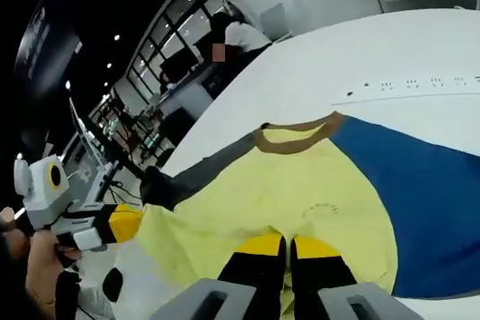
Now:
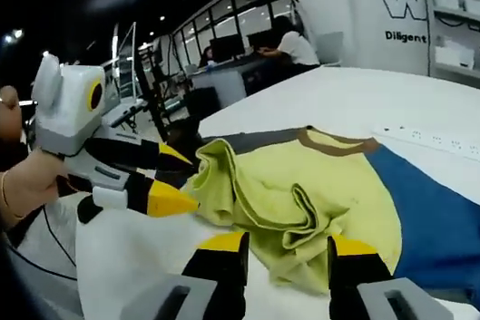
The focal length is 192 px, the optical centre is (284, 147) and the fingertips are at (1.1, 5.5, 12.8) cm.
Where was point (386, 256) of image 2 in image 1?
[380, 272]
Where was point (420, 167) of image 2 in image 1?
[401, 128]
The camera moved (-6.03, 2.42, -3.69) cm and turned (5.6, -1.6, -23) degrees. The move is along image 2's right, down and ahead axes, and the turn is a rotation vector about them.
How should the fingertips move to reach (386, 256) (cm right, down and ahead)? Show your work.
Match in image 1: (380, 272)
Lens distortion: too large to triangulate
Estimated depth ≈ 13.4 cm
Right of the camera ≈ 9.1 cm
Down from the camera ≈ 9.8 cm
Offset = (right, down, depth) − fingertips = (9.1, 9.8, 13.4) − (1.1, 5.5, 12.8) = (8.0, 4.3, 0.6) cm
Between the fingers? no
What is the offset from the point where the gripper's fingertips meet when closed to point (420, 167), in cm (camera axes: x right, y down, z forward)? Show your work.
Match in image 1: (401, 128)
Lens distortion: noticeable, but triangulation still works here
With the camera's turn undone = (401, 128) rotated by (-5.6, 1.6, 23) degrees = (404, 196)
Parallax in y = 196 − 167 = 29 px
Pixels from centre = 196 − 147 = 49 px
Depth = (focal length × move down − pixels from centre × move ahead) ÷ parallax = (192 × 2.42 − 49 × (-3.69)) ÷ 29 = (464.64 − (-180.81)) ÷ 29 = 645.45 ÷ 29 = 22.3 cm
Right of the camera ≈ 19.3 cm
Down from the camera ≈ 2.8 cm
Offset = (right, down, depth) − fingertips = (19.3, 2.8, 22.3) − (1.1, 5.5, 12.8) = (18.2, -2.7, 9.5) cm
Between the fingers? no
